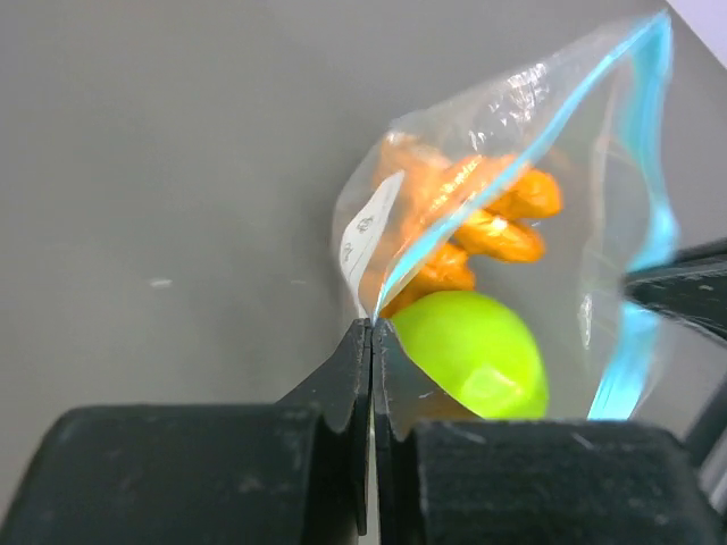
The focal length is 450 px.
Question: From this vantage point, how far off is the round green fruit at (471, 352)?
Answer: 18.0 centimeters.

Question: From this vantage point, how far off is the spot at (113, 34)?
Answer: 27.7 centimeters.

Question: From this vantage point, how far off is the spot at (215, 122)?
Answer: 28.0 centimeters.

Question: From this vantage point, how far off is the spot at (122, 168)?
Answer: 25.9 centimeters.

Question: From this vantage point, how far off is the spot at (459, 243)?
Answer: 21.5 centimeters.

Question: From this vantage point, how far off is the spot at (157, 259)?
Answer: 25.3 centimeters.

